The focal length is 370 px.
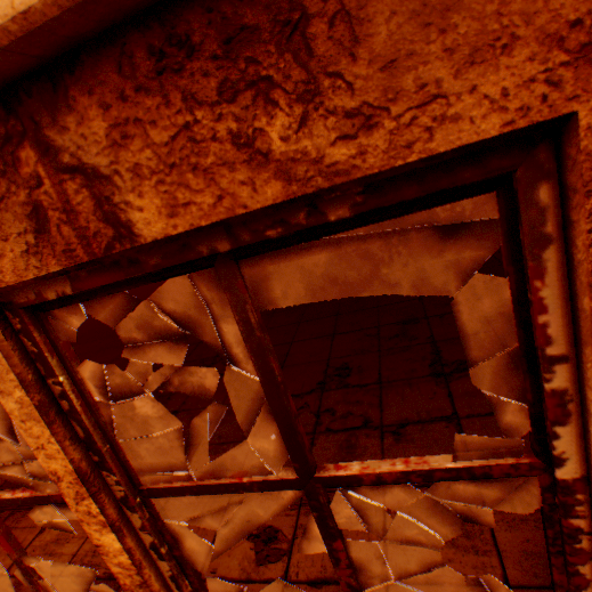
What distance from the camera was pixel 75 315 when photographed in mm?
10775

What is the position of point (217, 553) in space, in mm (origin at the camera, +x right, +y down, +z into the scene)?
(-495, 1611, 2350)

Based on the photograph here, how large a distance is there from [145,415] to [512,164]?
14.4 feet

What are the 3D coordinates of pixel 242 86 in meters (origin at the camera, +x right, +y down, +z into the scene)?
(-0.09, -0.37, 0.62)

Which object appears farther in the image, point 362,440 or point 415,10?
point 362,440

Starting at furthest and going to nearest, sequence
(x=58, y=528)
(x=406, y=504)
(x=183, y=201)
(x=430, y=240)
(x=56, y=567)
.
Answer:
1. (x=430, y=240)
2. (x=58, y=528)
3. (x=56, y=567)
4. (x=406, y=504)
5. (x=183, y=201)

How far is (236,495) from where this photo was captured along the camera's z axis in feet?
8.94

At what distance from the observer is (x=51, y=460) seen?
114cm

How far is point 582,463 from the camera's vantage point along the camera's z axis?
0.85m

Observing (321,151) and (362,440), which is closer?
(321,151)

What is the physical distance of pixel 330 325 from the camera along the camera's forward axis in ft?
15.8

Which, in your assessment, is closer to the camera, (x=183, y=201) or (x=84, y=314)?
(x=183, y=201)

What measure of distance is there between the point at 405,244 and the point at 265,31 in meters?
6.86

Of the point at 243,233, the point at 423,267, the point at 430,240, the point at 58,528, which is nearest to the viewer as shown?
the point at 243,233

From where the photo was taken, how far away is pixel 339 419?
3133mm

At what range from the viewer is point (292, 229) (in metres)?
0.76

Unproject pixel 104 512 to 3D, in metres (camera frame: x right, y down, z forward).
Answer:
(-0.62, 0.70, 1.20)

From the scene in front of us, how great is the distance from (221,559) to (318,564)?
629 mm

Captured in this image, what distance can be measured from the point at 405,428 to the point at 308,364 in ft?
4.85

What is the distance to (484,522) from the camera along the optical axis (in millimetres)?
2034

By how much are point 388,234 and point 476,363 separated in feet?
17.1

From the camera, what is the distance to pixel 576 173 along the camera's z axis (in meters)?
0.59

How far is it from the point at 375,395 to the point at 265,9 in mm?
3103
